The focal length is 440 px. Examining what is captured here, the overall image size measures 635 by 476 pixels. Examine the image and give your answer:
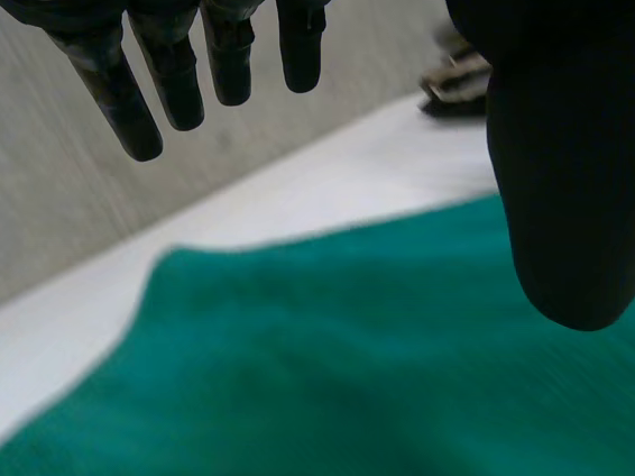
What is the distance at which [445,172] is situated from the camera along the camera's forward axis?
1.557ft

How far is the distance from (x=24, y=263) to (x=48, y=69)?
0.870 feet

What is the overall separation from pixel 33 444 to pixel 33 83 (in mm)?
489

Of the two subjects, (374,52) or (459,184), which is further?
(374,52)

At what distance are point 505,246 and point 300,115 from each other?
1.967 feet

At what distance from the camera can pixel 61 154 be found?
2.002 ft

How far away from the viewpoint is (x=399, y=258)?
326mm

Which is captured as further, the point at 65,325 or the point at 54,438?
the point at 65,325

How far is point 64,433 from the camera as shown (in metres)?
0.282

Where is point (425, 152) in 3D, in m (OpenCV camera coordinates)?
(0.136, -0.108, 0.559)

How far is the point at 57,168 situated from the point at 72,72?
0.437ft

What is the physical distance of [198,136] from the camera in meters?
0.721

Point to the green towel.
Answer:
[337, 383]

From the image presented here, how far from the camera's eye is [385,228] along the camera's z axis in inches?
14.97

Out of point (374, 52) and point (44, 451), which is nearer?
point (44, 451)

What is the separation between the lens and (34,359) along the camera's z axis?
15.64 inches

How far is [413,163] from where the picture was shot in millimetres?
535

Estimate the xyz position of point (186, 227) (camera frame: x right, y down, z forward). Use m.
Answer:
(-0.184, -0.015, 0.621)
